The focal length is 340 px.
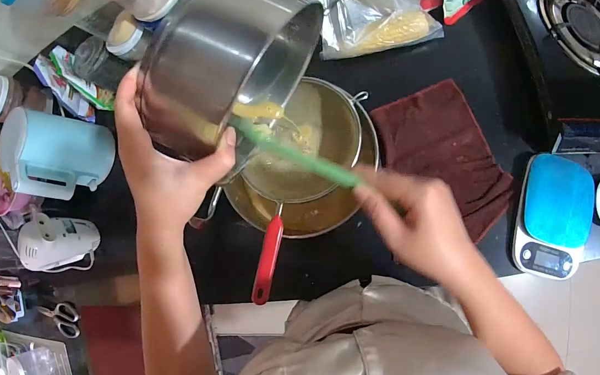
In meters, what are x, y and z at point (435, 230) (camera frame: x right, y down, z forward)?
(0.117, 0.034, 0.275)

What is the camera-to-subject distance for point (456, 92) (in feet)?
1.75

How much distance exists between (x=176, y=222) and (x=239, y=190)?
0.24 m

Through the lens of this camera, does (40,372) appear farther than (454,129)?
Yes

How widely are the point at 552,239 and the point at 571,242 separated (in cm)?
4.4

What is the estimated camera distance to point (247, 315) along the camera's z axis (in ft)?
4.45

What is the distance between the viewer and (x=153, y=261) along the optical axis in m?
0.28

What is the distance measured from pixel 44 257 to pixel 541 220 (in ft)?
3.11

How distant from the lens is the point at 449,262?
275mm

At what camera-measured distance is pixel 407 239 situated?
28.2 cm

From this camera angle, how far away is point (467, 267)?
0.912ft

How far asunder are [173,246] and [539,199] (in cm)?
53.7

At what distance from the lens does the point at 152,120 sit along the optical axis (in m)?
0.26

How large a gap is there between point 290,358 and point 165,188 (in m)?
0.17

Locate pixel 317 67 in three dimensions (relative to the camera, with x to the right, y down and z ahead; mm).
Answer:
(60, -388, 1049)

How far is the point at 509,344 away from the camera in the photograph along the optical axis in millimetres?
263

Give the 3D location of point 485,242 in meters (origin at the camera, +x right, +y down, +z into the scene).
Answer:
(0.311, 0.082, 0.502)

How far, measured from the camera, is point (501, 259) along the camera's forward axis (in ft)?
1.59

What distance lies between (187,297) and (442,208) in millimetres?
250
